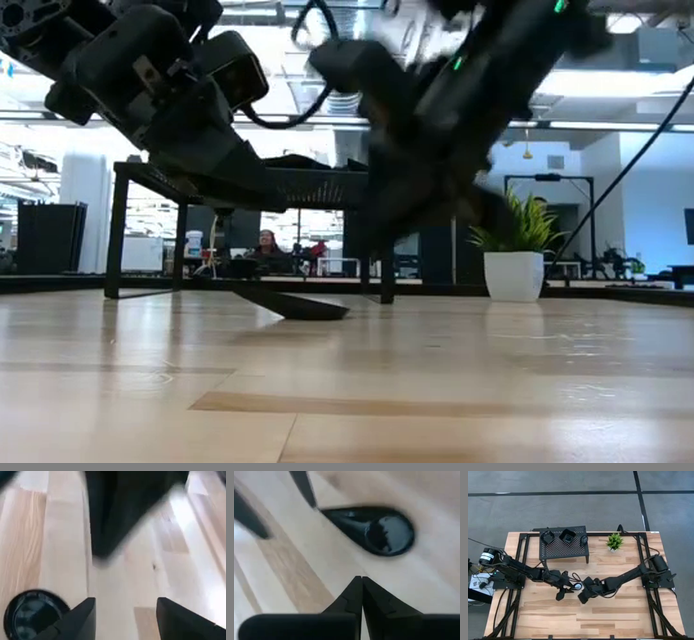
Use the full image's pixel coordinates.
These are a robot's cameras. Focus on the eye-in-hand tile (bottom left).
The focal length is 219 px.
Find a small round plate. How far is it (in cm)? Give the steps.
Location: (29, 618)
Edges: (4, 631), (55, 595)
Apparent span = sqrt((55 - 4)^2 + (631 - 595)^2) = 62 px
True span: about 4.8 cm
Depth = focal length * true span / apparent span = 219 * 4.8 / 62 = 17.0 cm
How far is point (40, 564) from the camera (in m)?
0.207
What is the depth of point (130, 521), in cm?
14.6
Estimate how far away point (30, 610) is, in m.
0.177
